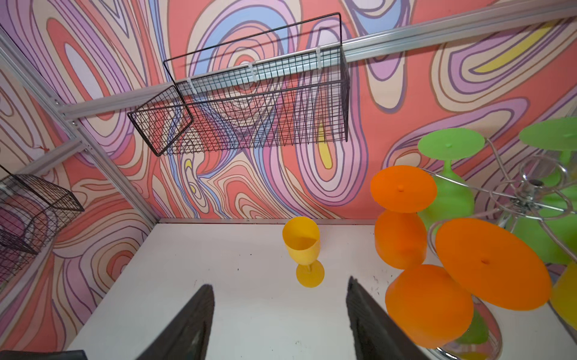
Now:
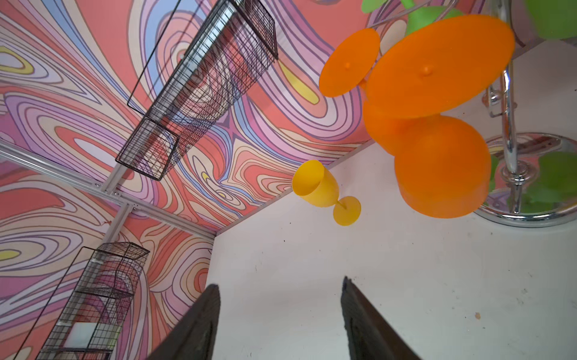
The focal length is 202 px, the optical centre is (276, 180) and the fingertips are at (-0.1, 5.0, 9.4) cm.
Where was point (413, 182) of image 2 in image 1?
[415, 312]
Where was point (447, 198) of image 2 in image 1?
[433, 336]
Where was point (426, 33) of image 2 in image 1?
[497, 232]
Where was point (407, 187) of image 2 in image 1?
[406, 310]
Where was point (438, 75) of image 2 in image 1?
[491, 269]
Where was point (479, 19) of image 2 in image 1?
[539, 263]
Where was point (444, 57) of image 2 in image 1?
[501, 259]
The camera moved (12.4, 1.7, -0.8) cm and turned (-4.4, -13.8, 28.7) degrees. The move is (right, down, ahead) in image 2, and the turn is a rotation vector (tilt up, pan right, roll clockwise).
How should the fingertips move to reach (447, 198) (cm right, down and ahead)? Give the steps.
Match in image 1: (433, 336)
Lens distortion: small
Corrected for the turn = (433, 336) rotated by (4.4, 13.8, -28.7) degrees = (595, 227)
Disparity in x = 595 - 447 = 148 px
Pixels from centre = 595 - 276 = 319 px
Depth = (focal length · move right - pixels from centre · move ahead) / disparity = (202 · 12.4 - 319 · (-0.8)) / 148 = (2504.8 - (-255.2)) / 148 = 2760 / 148 = 18.6 cm
Right of the camera = (x - centre x) · depth / focal length = (447 - 276) · 18.6 / 202 = 15.7 cm
Down from the camera = (y - centre y) · depth / focal length = (198 - 180) · 18.6 / 202 = 1.7 cm
Offset = (right, down, depth) - fingertips = (15.7, 1.7, 18.6) - (-0.1, 5.0, 9.4) = (15.8, -3.3, 9.2) cm
Between the fingers? no
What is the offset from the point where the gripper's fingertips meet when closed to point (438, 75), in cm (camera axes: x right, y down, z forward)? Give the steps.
Match in image 1: (491, 269)
Lens distortion: small
Corrected for the turn = (491, 269) rotated by (4.4, 13.8, -28.7) degrees = (653, 111)
Disparity in x = 653 - 438 = 215 px
Pixels from centre = 653 - 276 = 377 px
Depth = (focal length · move right - pixels from centre · move ahead) / disparity = (202 · 12.4 - 377 · (-0.8)) / 215 = (2504.8 - (-301.6)) / 215 = 2806.4 / 215 = 13.1 cm
Right of the camera ≈ 10.5 cm
Down from the camera ≈ -6.3 cm
Offset = (right, down, depth) - fingertips = (10.5, -6.3, 13.1) - (-0.1, 5.0, 9.4) = (10.6, -11.3, 3.7) cm
Between the fingers? no
